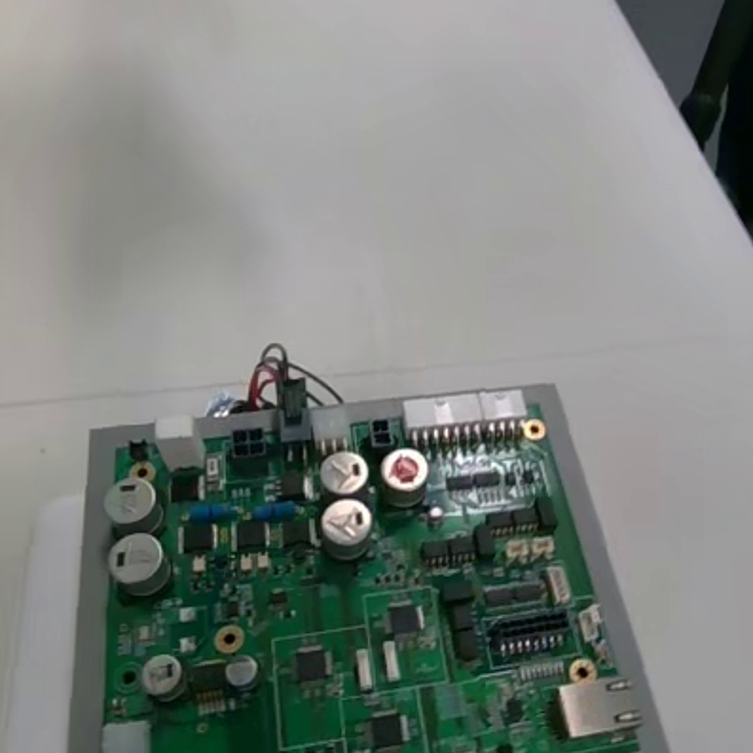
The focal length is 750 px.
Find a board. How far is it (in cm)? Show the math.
Position in the image: (482, 624)
Endpoints: (105, 647), (585, 560)
Span in the image = √((585 − 105)² + (647 − 560)²) = 488 px
Physical span ≈ 17.2 cm
Distance = focal length × physical span / span in the image = 750 × 17.2 / 488 = 26.4 cm
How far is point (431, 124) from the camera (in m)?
0.66
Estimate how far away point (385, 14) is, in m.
0.76
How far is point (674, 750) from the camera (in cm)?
37.5
